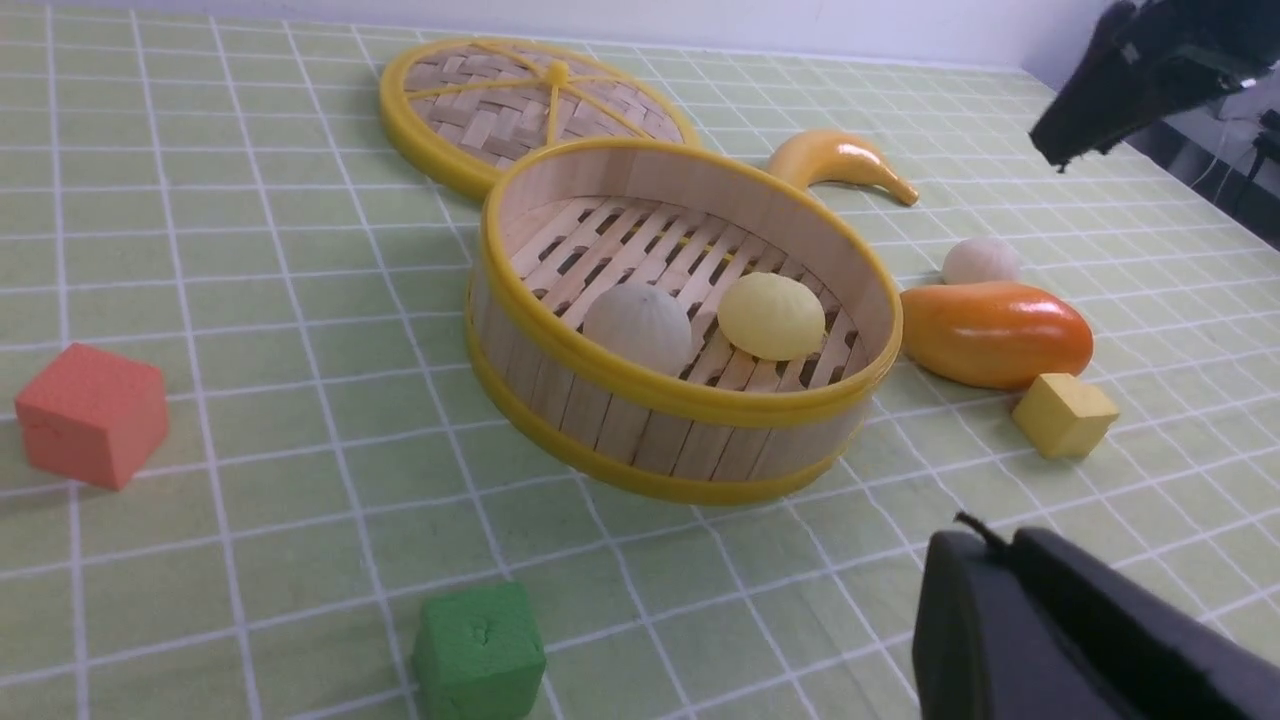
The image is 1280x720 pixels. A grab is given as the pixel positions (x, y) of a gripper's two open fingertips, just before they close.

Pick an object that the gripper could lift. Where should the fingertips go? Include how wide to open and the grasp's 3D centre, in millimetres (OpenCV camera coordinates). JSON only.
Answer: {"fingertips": [[52, 519], [171, 369]], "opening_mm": 82, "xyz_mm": [-198, 25, 342]}

